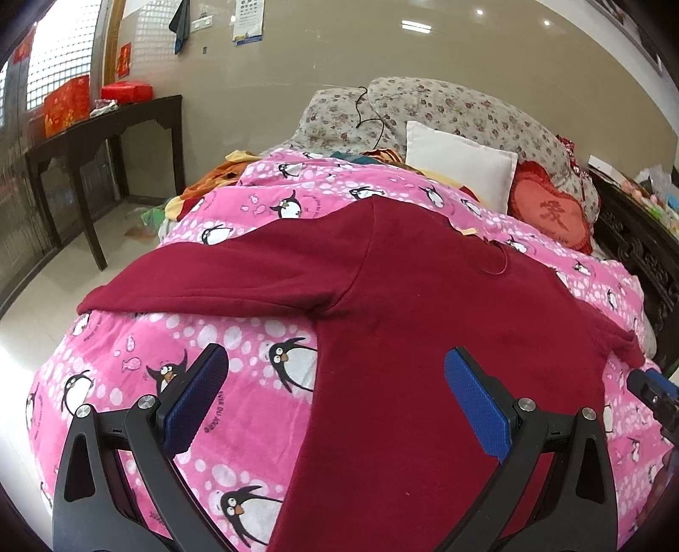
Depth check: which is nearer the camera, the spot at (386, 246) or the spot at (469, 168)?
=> spot at (386, 246)
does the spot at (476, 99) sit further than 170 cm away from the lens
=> No
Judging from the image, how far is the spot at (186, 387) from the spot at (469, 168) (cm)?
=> 88
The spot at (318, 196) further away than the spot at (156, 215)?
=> No
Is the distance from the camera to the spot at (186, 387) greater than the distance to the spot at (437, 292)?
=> No
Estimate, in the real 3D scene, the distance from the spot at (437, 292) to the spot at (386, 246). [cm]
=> 8
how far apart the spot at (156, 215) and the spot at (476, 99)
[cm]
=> 164
